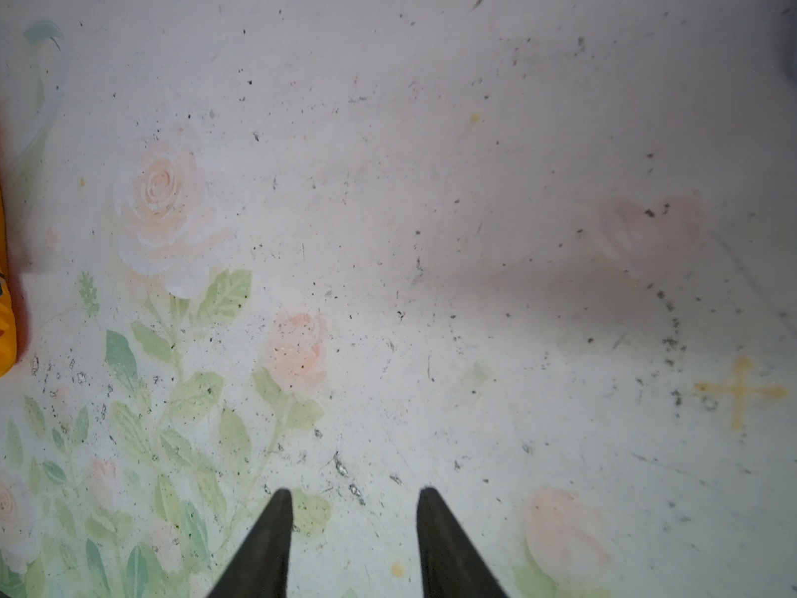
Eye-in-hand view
How close are the fingertips to the faded yellow cross located at (739, 390), distance-wise? I need it in mm. Answer: 156
